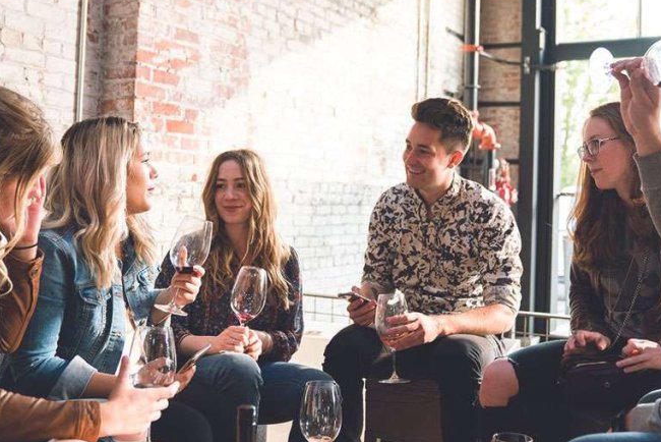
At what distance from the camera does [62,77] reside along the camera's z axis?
3.25 m

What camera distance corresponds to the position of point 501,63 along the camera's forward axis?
23.8 ft

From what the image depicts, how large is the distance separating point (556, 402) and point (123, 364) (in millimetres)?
1331

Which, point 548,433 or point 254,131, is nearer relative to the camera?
point 548,433

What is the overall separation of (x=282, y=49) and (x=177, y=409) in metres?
2.72

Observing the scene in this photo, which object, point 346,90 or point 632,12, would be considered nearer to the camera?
point 346,90

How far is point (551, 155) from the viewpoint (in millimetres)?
7050

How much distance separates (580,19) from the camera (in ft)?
22.8

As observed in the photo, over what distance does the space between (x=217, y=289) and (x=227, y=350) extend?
0.35m

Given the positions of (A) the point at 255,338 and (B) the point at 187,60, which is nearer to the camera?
(A) the point at 255,338

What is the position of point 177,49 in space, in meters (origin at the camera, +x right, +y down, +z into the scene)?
(-0.73, -0.82, 3.62)

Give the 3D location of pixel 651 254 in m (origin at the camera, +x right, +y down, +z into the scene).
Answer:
(0.98, 0.10, 2.35)

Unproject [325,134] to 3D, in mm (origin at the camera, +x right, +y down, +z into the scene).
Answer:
(-30, -571, 5064)

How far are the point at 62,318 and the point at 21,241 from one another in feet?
1.27

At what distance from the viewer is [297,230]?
4.84 metres

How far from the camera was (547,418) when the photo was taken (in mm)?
2333

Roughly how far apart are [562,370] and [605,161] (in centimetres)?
66

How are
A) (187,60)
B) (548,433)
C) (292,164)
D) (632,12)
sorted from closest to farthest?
1. (548,433)
2. (187,60)
3. (292,164)
4. (632,12)

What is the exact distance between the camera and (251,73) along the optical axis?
13.9 ft

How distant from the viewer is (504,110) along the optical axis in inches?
285

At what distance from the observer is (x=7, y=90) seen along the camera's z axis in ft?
5.10

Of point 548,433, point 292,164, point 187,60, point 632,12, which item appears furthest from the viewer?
point 632,12

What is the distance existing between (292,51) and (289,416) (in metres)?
2.60
